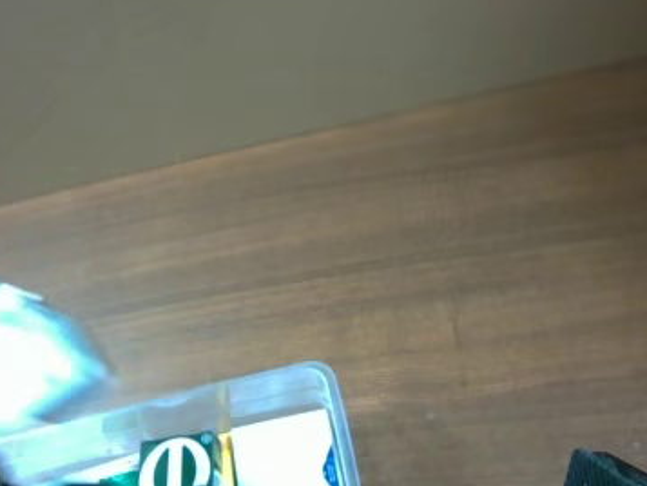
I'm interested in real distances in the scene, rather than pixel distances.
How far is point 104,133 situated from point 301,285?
1.090ft

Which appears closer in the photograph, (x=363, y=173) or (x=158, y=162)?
(x=363, y=173)

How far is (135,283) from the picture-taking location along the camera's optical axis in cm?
65.7

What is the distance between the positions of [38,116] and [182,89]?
0.179 m

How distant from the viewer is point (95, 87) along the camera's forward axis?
26.62 inches

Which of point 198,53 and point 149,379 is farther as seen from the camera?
point 198,53

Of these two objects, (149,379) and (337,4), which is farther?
(337,4)

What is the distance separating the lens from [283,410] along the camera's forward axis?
48.2 centimetres

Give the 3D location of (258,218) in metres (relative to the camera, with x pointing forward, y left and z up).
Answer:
(0.684, 0.077, 0.028)

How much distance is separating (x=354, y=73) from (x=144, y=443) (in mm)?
468

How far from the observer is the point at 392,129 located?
73.6 cm

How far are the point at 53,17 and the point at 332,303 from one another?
0.417 m

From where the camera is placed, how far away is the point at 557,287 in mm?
551

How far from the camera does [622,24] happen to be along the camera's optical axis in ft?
2.263

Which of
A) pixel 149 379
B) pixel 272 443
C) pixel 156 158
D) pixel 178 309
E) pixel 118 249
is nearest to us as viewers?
pixel 272 443

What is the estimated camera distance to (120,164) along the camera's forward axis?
0.765 metres

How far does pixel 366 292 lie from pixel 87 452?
0.968ft

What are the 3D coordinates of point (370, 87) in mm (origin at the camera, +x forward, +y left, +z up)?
(718, -56, 186)

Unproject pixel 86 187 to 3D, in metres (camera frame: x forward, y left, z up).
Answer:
(0.784, 0.322, 0.075)

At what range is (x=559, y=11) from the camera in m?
0.668

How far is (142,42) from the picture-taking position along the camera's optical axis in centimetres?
64.0

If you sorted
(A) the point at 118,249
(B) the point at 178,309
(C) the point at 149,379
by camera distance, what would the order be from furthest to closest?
(A) the point at 118,249, (B) the point at 178,309, (C) the point at 149,379

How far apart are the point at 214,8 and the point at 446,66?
0.909 ft
